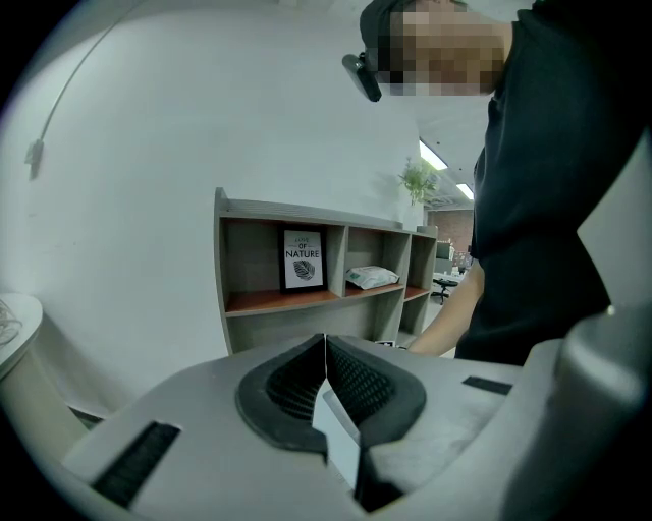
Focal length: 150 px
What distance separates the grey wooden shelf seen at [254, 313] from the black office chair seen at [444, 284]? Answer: about 395.7 centimetres
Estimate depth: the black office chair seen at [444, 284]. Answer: about 300.2 centimetres
